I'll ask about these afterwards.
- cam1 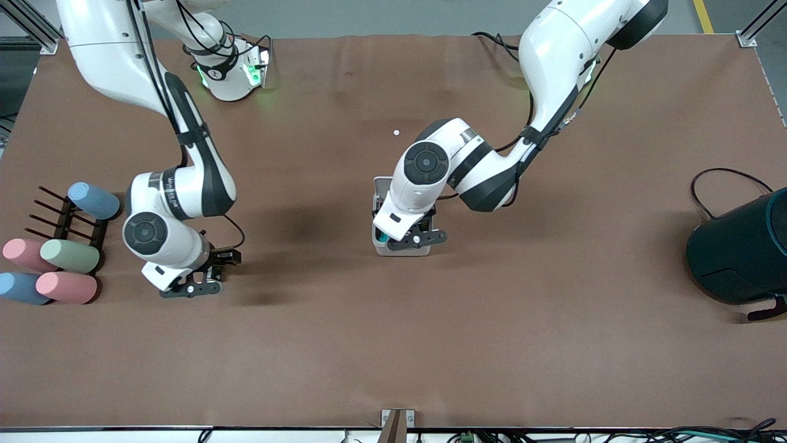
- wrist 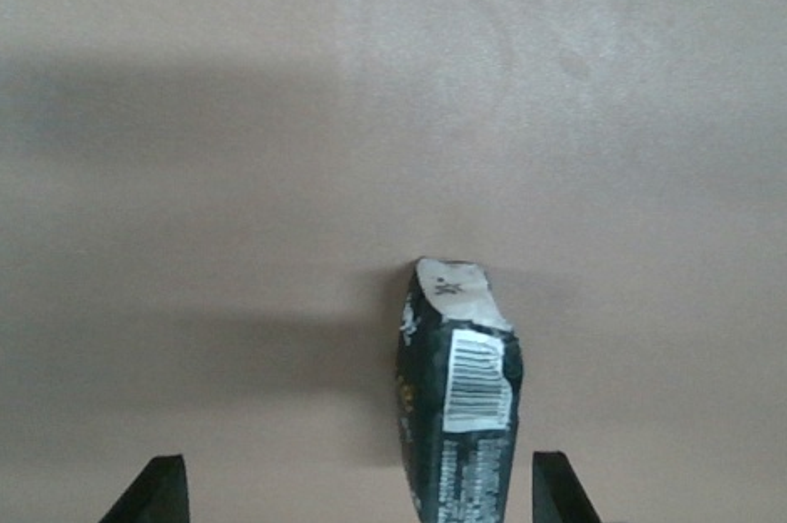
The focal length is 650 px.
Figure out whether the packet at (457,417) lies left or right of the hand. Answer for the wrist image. right
